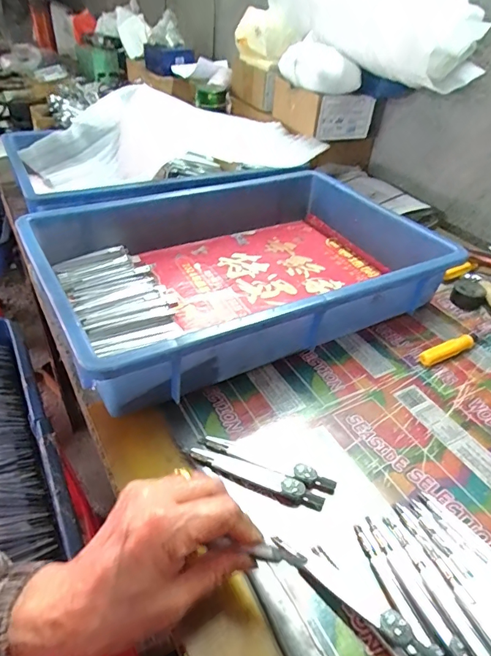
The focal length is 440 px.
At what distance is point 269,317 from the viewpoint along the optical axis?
15.00 inches

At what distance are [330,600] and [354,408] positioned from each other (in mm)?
172

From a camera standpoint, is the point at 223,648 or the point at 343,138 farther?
the point at 343,138

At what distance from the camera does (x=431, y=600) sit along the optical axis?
271 millimetres

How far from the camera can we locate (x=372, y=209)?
59.8 cm

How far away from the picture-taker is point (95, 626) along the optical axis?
216 mm

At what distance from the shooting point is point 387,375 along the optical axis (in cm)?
44.5

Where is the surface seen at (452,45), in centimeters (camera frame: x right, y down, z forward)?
(26.0, -35.5, 55.4)

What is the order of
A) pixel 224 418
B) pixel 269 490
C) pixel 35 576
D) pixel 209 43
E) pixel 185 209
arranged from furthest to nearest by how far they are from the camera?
pixel 209 43 → pixel 185 209 → pixel 224 418 → pixel 269 490 → pixel 35 576

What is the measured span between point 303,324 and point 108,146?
1.854 feet

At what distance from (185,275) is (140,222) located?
0.091m

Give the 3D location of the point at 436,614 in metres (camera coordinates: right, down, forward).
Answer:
(0.115, 0.172, 0.266)

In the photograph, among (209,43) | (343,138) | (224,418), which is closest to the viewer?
(224,418)

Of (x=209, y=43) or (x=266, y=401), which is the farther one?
(x=209, y=43)

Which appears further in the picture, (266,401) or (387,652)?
(266,401)

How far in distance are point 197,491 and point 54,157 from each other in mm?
710

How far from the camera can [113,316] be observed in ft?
1.495

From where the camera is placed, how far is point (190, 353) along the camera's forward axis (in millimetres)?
351

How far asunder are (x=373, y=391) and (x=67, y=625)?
0.310 m

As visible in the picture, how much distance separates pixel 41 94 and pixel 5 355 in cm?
79.7

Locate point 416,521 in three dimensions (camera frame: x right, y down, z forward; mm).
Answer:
(124, 140, 320)

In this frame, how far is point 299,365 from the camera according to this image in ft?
1.449

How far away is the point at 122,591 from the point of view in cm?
21.8
